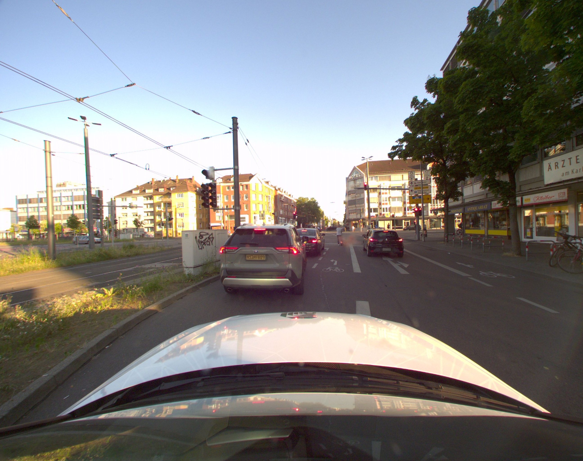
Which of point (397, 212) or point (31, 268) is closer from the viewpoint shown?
point (31, 268)

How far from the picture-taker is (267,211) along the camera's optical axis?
7521 centimetres

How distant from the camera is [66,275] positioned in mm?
7964

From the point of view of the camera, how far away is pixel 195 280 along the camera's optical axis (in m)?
6.15

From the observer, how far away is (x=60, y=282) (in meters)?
6.92

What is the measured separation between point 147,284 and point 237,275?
356 cm

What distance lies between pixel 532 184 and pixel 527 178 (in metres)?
0.54

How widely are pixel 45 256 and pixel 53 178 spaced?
4667mm

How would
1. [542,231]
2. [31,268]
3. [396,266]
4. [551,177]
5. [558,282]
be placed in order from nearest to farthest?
[558,282], [396,266], [31,268], [551,177], [542,231]

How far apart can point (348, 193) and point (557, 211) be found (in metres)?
55.2

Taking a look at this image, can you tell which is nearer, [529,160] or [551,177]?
[551,177]

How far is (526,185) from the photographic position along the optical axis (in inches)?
572

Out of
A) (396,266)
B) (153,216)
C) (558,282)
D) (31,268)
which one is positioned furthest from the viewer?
(153,216)

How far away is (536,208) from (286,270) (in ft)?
60.1

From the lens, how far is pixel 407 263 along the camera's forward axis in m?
9.05

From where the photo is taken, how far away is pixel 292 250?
4.52 metres

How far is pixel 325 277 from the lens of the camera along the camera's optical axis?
670 centimetres

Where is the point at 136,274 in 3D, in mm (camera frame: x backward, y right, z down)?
(-7913, -5781, 1628)

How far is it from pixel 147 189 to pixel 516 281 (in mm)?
93542

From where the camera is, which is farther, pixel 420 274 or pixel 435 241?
pixel 435 241

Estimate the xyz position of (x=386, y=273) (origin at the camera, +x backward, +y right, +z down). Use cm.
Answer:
(-719, 301, 145)

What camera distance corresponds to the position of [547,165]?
11039 mm

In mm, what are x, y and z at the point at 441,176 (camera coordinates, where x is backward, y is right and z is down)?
(-16970, 11325, -4027)
